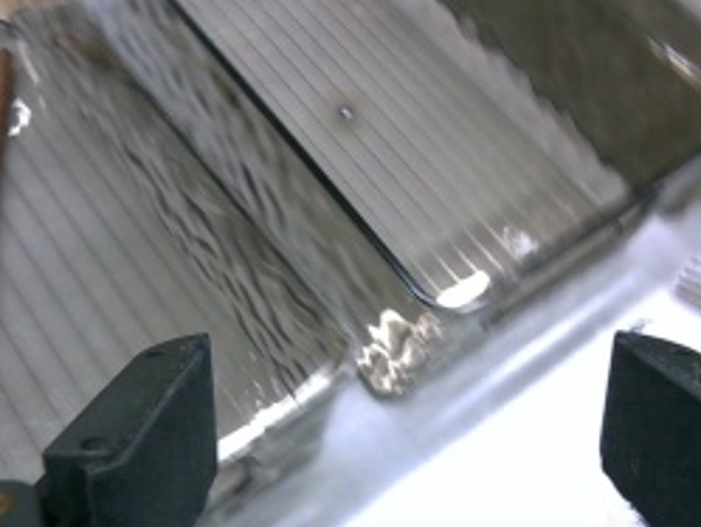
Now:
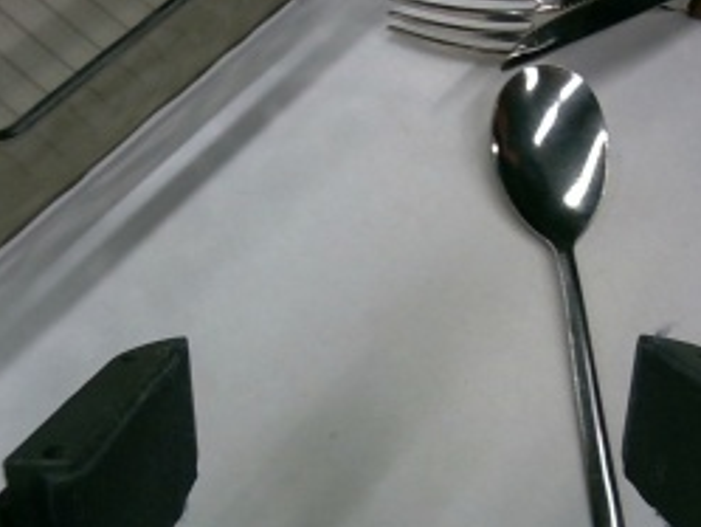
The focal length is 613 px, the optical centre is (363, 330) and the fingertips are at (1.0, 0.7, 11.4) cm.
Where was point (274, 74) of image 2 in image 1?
[598, 302]
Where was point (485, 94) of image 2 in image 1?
out of view
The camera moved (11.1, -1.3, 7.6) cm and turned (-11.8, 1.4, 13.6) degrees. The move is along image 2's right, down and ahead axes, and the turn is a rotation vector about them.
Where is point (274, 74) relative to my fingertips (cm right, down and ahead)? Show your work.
Match in image 1: (598, 302)
Lens distortion: small
With the camera's turn undone = (598, 302) rotated by (11.8, -1.4, -13.6) degrees = (561, 119)
Parallax in x = 561 - 274 = 287 px
Pixels from centre = 561 - 363 = 198 px
Depth = (focal length * move right - pixels from centre * move ahead) / parallax = (613 * 11.1 - 198 * 7.6) / 287 = (6804.3 - 1504.8) / 287 = 5299.5 / 287 = 18.5 cm
Right of the camera = (x - centre x) * depth / focal length = (274 - 363) * 18.5 / 613 = -2.7 cm
Down from the camera = (y - centre y) * depth / focal length = (74 - 330) * 18.5 / 613 = -7.7 cm
From the fingertips = (right, down, depth) - fingertips = (-2.7, -7.7, 18.5) - (1.0, 0.7, 11.4) = (-3.7, -8.4, 7.1) cm
Would the fingertips close on that exact spot? no
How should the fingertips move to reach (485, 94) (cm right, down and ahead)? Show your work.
Match in image 1: out of view, so can't triangulate
Depth by eye ~ 18.7 cm
Right of the camera = (x - centre x) * depth / focal length = (485 - 363) * 18.7 / 613 = 3.7 cm
Down from the camera = (y - centre y) * depth / focal length = (94 - 330) * 18.7 / 613 = -7.2 cm
From the fingertips = (right, down, depth) - fingertips = (3.7, -7.2, 18.7) - (1.0, 0.7, 11.4) = (2.7, -7.9, 7.3) cm
Would the fingertips close on that exact spot? no
